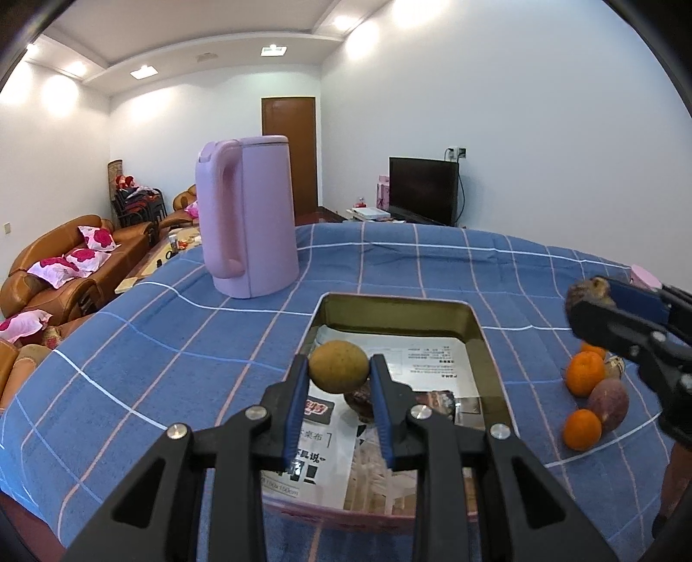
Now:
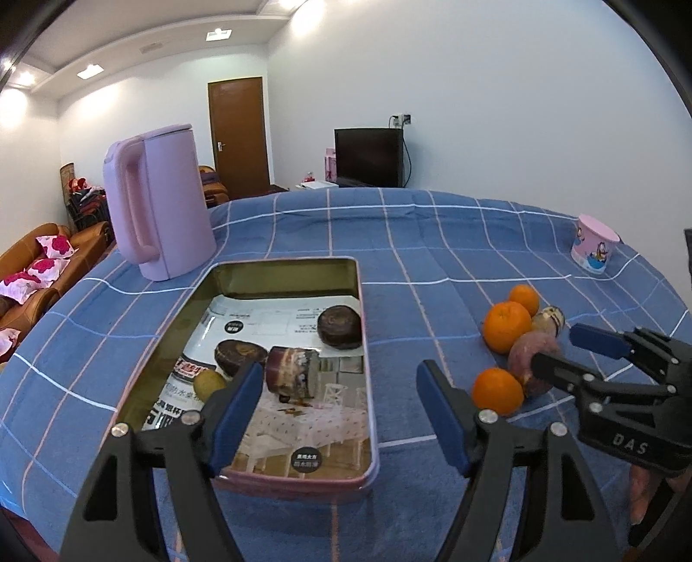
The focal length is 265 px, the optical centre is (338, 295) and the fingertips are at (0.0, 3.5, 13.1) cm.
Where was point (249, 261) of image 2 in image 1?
[362, 295]
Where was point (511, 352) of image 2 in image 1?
[591, 396]
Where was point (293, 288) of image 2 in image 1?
[399, 326]
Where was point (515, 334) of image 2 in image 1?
[594, 380]
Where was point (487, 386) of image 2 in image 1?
[576, 425]
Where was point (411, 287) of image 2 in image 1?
[502, 332]
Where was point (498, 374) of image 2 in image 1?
[584, 415]
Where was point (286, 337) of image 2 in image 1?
[404, 377]
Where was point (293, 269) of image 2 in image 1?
[404, 308]
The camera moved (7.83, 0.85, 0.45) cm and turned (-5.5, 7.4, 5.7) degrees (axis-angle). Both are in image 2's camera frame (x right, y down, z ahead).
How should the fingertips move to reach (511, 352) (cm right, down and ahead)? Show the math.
In image 1: (591, 396)
Lens distortion: too large to triangulate
Estimated depth ≈ 16.5 cm
Right of the camera ≈ 13.0 cm
Down from the camera ≈ 4.3 cm
Offset = (right, down, depth) - fingertips = (13.0, 4.3, 16.5) - (0.0, 3.5, 13.1) = (13.0, 0.8, 3.4) cm
Would closing now pinch that exact spot? no
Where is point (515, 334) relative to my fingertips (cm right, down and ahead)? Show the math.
In image 1: (594, 380)
Lens distortion: too large to triangulate
Estimated depth ≈ 18.0 cm
Right of the camera ≈ 14.5 cm
Down from the camera ≈ 3.2 cm
Offset = (right, down, depth) - fingertips = (14.5, 3.2, 18.0) - (0.0, 3.5, 13.1) = (14.5, -0.3, 4.9) cm
Would closing now pinch that exact spot? no
